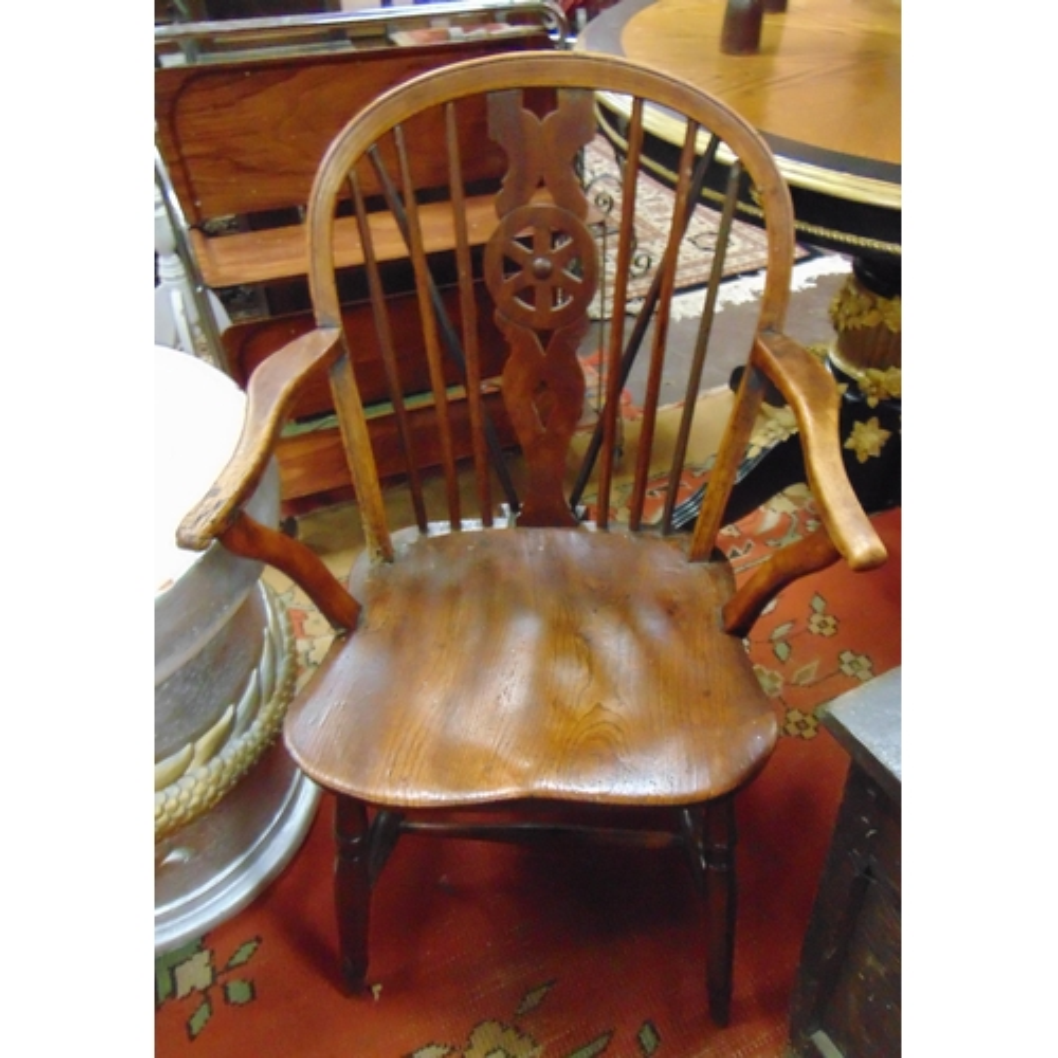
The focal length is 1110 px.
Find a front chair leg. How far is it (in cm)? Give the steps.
Position in the image: (720, 904)
Edges: (720, 798), (720, 1025)
Span in the image = 1025 - 798 = 227 px
True span ≈ 29.0 cm
Depth = focal length * true span / span in the image = 1110 * 29.0 / 227 = 141.8 cm
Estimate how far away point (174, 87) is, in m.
1.862
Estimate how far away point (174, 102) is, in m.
1.882
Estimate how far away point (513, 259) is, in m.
1.439
